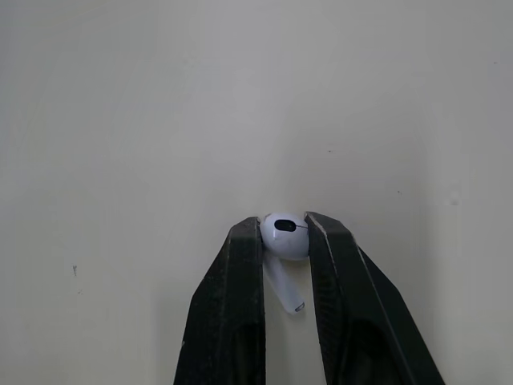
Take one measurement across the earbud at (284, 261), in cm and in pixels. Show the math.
Physical size ≈ 2.9 cm
Edges: (284, 213), (284, 307)
Size in the image = 307 − 213 = 94 px
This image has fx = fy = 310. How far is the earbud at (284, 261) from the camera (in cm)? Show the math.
Distance from the camera = focal length × physical size / size in the image = 310 × 2.9 / 94 = 9.6 cm
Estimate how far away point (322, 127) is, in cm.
10.7
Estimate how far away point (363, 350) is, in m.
0.061
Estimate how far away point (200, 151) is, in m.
0.106
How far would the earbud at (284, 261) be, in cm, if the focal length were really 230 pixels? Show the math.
Distance from the camera = focal length × physical size / size in the image = 230 × 2.9 / 94 = 7.1 cm
